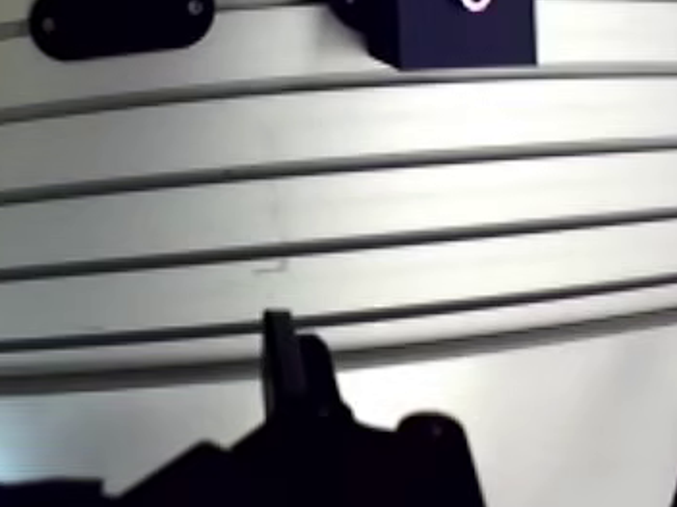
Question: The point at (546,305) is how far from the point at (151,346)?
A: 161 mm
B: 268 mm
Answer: B: 268 mm

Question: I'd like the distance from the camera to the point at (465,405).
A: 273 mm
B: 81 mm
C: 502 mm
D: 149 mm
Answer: C: 502 mm

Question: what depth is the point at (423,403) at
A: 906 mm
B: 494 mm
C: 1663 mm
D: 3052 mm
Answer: B: 494 mm

